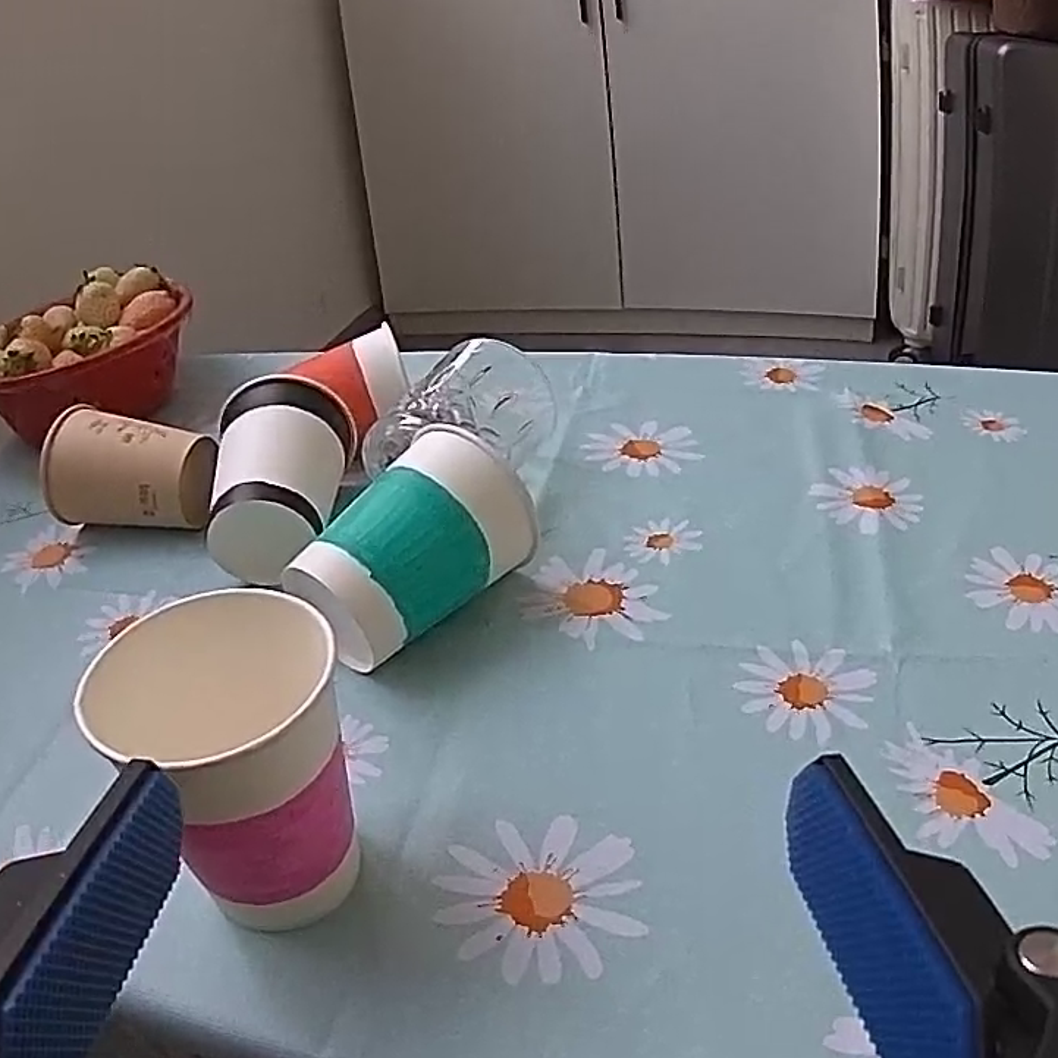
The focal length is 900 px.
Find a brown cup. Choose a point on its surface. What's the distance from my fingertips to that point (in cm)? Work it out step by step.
Where the fingertips would meet: pixel (486, 788), depth ~ 12.9 cm
Brown cup: pixel (126, 468), depth ~ 45.1 cm
Forward = object depth - fingertip depth = 45.1 - 12.9 = 32.2 cm
Right of the fingertips ~ -18.7 cm
Down from the fingertips ~ -7.4 cm
Total distance = sqrt(forward**2 + right**2 + down**2) = sqrt(32.2**2 + (-18.7)**2 + (-7.4)**2) = 38.0 cm
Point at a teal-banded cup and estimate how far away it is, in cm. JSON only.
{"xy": [417, 543], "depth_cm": 35.0}
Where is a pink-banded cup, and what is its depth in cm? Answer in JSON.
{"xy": [238, 757], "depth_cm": 21.4}
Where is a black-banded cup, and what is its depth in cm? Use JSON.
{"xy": [278, 471], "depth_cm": 41.0}
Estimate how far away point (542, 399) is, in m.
0.468
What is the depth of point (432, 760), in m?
0.322
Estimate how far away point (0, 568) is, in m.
0.469
